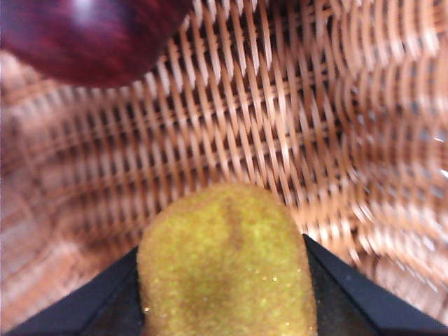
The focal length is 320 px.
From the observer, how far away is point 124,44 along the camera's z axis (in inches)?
3.27

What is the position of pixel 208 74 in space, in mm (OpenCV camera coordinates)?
(-8, -38, 127)

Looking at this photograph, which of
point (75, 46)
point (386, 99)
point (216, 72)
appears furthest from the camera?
point (216, 72)

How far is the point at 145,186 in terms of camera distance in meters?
0.14

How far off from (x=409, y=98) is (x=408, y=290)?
0.07 metres

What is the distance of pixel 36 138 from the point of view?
5.17 inches

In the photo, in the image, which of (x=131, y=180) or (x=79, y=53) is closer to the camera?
(x=79, y=53)

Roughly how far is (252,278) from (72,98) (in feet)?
0.33

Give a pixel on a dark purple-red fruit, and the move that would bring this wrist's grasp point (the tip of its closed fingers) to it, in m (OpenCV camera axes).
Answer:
(84, 34), offset (-0.035, -0.061, -0.048)

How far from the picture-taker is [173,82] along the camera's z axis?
127 mm

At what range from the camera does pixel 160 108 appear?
13.0cm

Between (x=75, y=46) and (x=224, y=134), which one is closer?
(x=75, y=46)

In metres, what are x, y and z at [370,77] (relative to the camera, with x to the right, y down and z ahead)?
(0.048, -0.031, 0.109)

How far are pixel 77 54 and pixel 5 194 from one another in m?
0.08

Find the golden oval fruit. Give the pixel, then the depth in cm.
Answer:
[227, 263], 8.5 cm

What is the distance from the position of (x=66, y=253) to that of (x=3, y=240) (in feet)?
0.09

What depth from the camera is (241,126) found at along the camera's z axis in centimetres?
13.3

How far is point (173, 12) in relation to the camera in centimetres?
9.2

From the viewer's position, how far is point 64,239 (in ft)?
0.47
